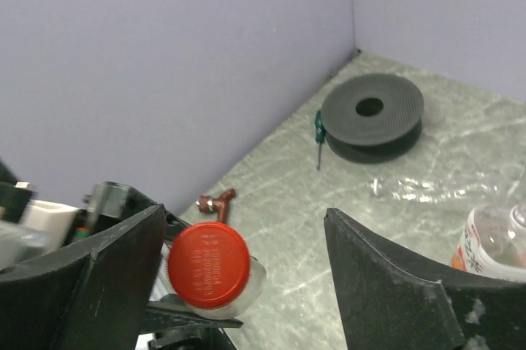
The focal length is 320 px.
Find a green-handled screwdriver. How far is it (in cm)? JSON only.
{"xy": [319, 133], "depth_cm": 71.3}
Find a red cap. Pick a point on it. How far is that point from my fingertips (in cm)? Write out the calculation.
Where the fingertips would meet: pixel (243, 213), depth ~ 14.9 cm
Red cap: pixel (210, 254), depth ~ 14.7 cm
Ahead = object depth - fingertip depth = 14.7 - 14.9 = -0.2 cm
Right of the fingertips ~ -1.5 cm
Down from the fingertips ~ 1.9 cm
Straight-line distance = sqrt(ahead**2 + right**2 + down**2) = sqrt((-0.2)**2 + (-1.5)**2 + 1.9**2) = 2.4 cm
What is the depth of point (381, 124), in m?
0.610
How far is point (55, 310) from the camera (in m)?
0.069
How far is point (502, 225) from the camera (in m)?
0.332
